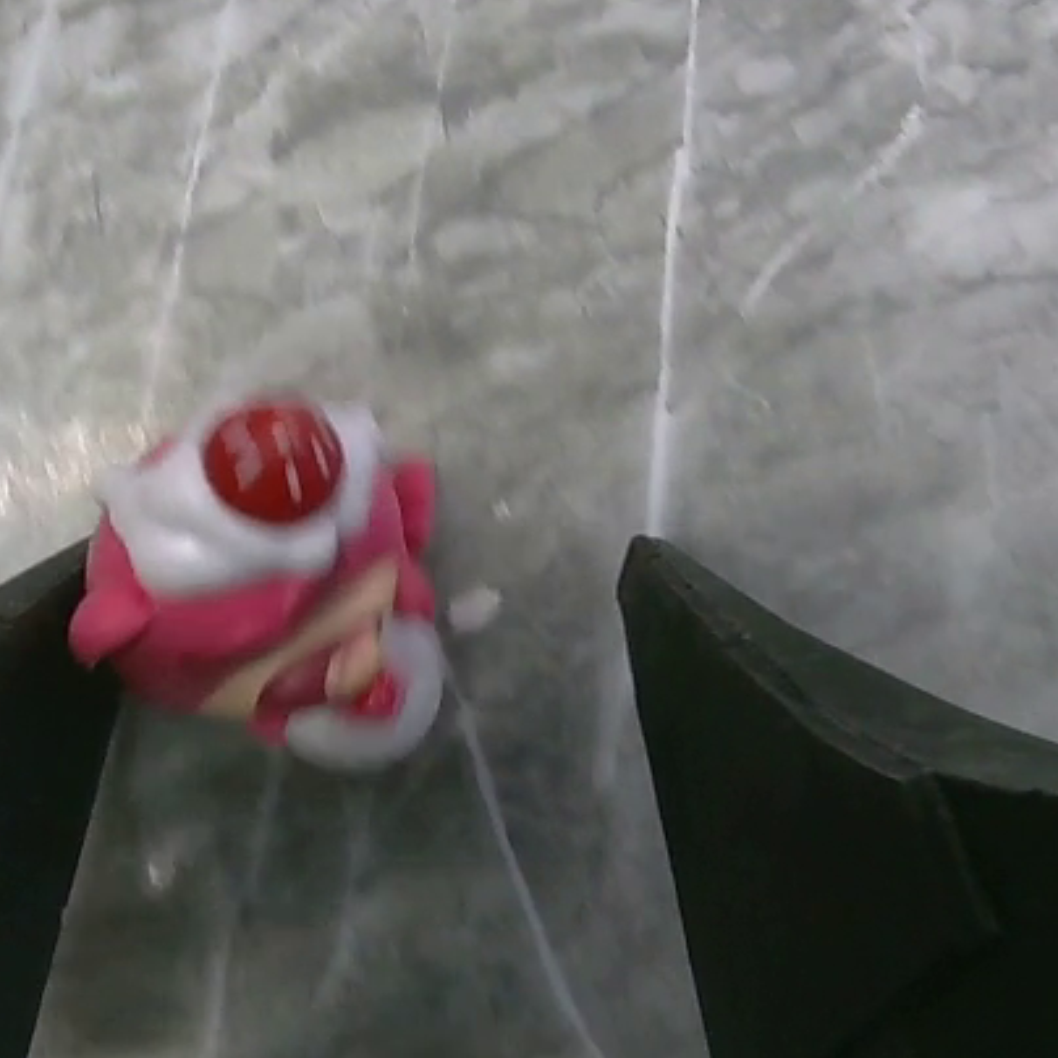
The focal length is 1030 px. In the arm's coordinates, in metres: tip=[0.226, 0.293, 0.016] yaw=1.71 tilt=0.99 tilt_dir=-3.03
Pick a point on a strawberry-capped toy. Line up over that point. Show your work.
Strawberry-capped toy: at (255, 585)
Where the gripper would land: (376, 564)
Offset right in the image: about -0.011 m
Offset up in the image: about -0.001 m
Image right, in the arm's axes = (cos(yaw), sin(yaw)) = (cos(1.71), sin(1.71)) = (-0.139, 0.990)
Image up, in the arm's axes = (-sin(yaw), cos(yaw)) = (-0.990, -0.139)
Move = offset right * image right + offset up * image up = -0.011 * (-0.139, 0.990) + (-0.001) * (-0.990, -0.139) = (0.003, -0.011) m
New position = tip + move = (0.226, 0.293) + (0.003, -0.011) = (0.229, 0.282) m
Length of the move = sqrt(0.003^2 + (-0.011)^2) = 0.011 m
Lined up before moving (within 0.02 m)? 0.011 < 0.02, so yes
